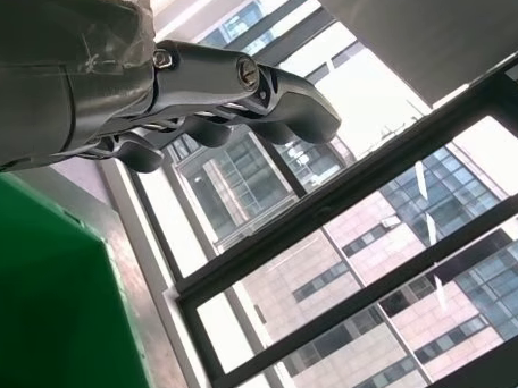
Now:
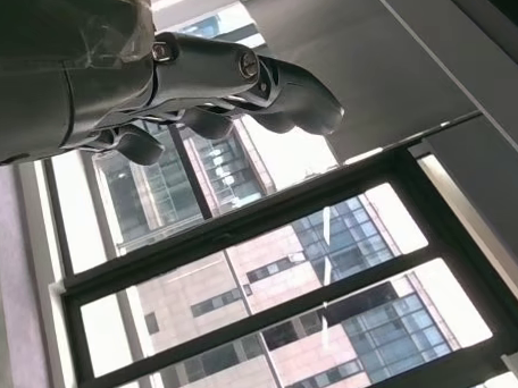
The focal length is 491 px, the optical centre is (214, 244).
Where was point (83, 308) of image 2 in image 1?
[198, 308]
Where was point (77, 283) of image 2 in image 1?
[188, 286]
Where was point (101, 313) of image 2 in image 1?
[215, 311]
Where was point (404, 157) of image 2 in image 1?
[503, 82]
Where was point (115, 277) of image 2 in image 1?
[219, 275]
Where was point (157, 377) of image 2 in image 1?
[280, 365]
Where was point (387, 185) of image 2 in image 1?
[489, 118]
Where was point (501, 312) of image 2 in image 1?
out of view
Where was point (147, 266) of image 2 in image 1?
[246, 259]
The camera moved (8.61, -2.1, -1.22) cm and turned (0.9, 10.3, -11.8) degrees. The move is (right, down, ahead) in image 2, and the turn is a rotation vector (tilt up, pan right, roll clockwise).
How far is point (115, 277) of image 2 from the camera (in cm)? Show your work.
Same point in image 1: (219, 275)
Lens distortion: small
With the camera's turn undone = (219, 275) rotated by (-0.9, -10.3, 11.8) degrees = (123, 274)
Shift in x = 123 − 115 = 8 px, too small to triangulate
Depth by eye ≈ 313.0 cm
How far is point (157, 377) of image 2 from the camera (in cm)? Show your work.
Same point in image 1: (280, 365)
Lens distortion: small
With the camera's turn undone = (280, 365) rotated by (-0.9, -10.3, 11.8) degrees = (165, 375)
Shift in x = 165 − 157 = 8 px, too small to triangulate
Depth by eye ≈ 280.1 cm
